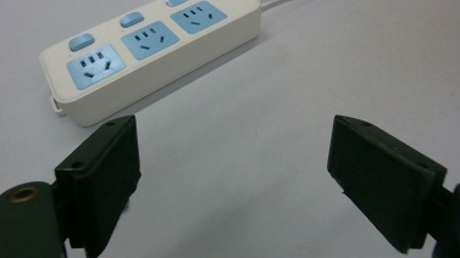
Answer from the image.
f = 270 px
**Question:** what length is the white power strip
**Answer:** 165 mm

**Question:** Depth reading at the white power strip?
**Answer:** 178 mm

